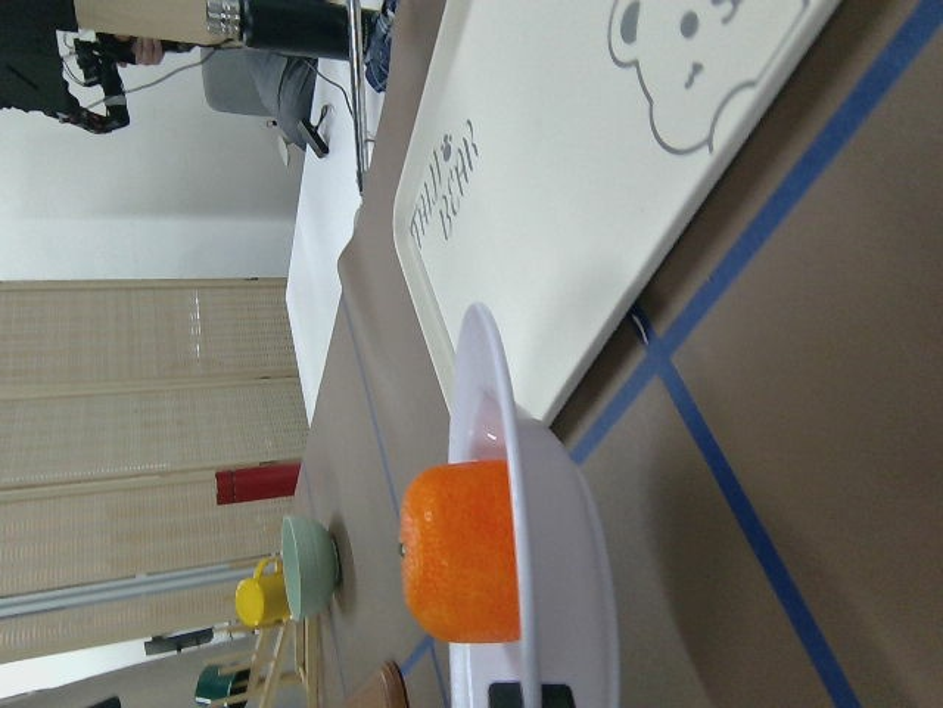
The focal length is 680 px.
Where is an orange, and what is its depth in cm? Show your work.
Position in the image: (457, 527)
Endpoints: (451, 464), (464, 642)
Span in the image = sqrt((464 - 451)**2 + (642 - 464)**2) = 178 px
Real span ~ 5.6 cm
Depth = focal length * real span / span in the image = 680 * 5.6 / 178 = 21.4 cm
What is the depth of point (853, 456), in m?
0.212
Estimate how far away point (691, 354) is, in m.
0.275
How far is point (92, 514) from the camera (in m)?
1.817
